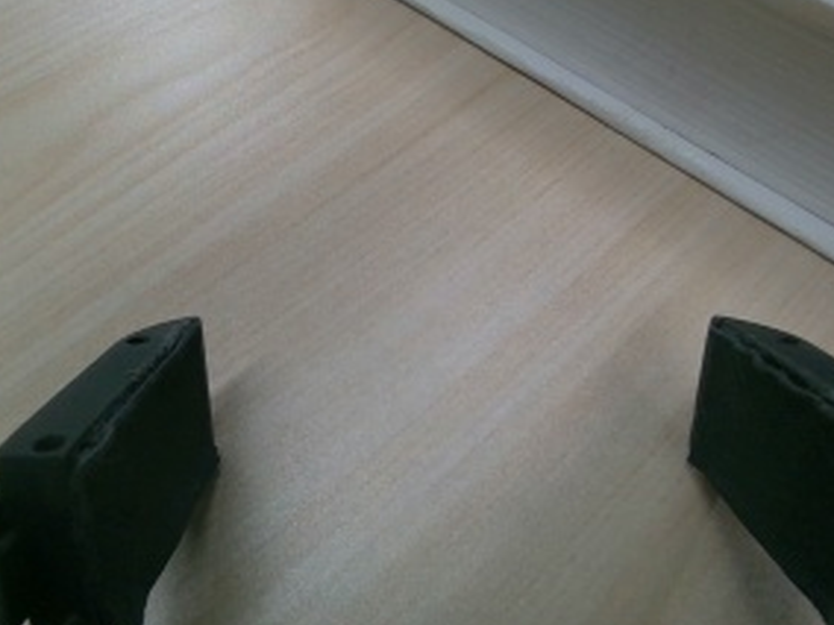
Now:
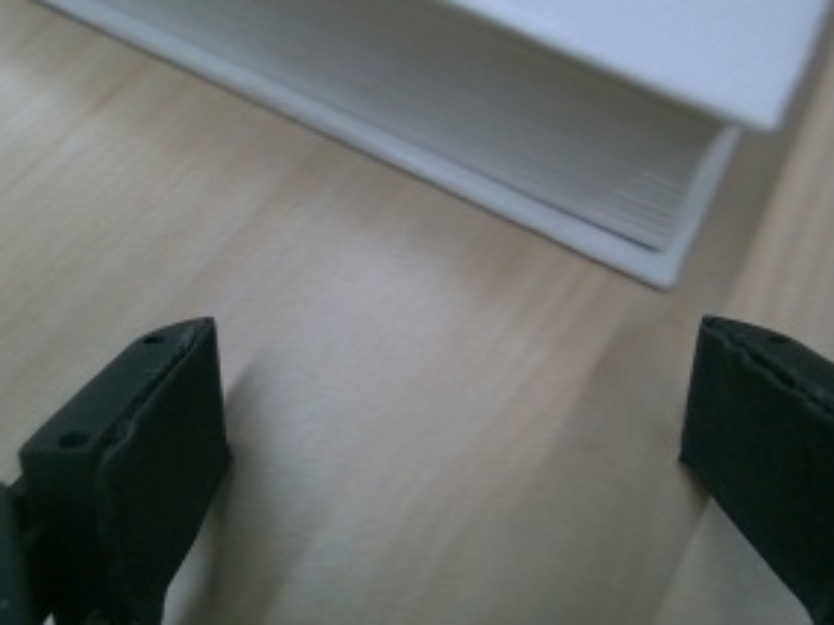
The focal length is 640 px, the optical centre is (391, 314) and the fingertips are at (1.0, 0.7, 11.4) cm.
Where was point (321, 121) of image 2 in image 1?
[690, 162]
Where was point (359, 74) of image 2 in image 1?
[758, 122]
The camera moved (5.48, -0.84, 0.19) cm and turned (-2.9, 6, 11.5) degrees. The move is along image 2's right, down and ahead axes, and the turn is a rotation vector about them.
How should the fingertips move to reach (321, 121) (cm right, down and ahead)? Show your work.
In image 1: (690, 162)
Lens distortion: small
Without the rotation = (690, 162) rotated by (2.9, -6, -11.5) degrees = (578, 85)
Parallax in x = 578 - 321 = 257 px
Pixels from centre = 578 - 391 = 187 px
Depth = (focal length · move right - pixels from centre · move ahead) / parallax = (640 · 5.48 - 187 · 0.19) / 257 = (3507.2 - 35.53) / 257 = 3471.67 / 257 = 13.5 cm
Right of the camera = (x - centre x) · depth / focal length = (321 - 391) · 13.5 / 640 = -1.5 cm
Down from the camera = (y - centre y) · depth / focal length = (121 - 314) · 13.5 / 640 = -4.1 cm
Offset = (right, down, depth) - fingertips = (-1.5, -4.1, 13.5) - (1.0, 0.7, 11.4) = (-2.5, -4.8, 2.1) cm
Would closing now pinch that exact spot? no
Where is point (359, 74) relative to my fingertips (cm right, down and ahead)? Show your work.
In image 1: (758, 122)
Lens distortion: small
Without the rotation = (758, 122) rotated by (2.9, -6, -11.5) degrees = (634, 36)
Parallax in x = 634 - 359 = 275 px
Pixels from centre = 634 - 391 = 243 px
Depth = (focal length · move right - pixels from centre · move ahead) / parallax = (640 · 5.48 - 243 · 0.19) / 275 = (3507.2 - 46.17) / 275 = 3461.03 / 275 = 12.6 cm
Right of the camera = (x - centre x) · depth / focal length = (359 - 391) · 12.6 / 640 = -0.6 cm
Down from the camera = (y - centre y) · depth / focal length = (74 - 314) · 12.6 / 640 = -4.7 cm
Offset = (right, down, depth) - fingertips = (-0.6, -4.7, 12.6) - (1.0, 0.7, 11.4) = (-1.6, -5.4, 1.2) cm
Would closing now pinch that exact spot? no
